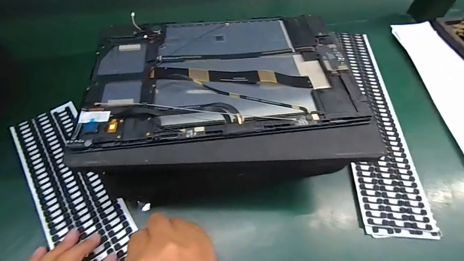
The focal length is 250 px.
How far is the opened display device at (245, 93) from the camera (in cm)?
23.3
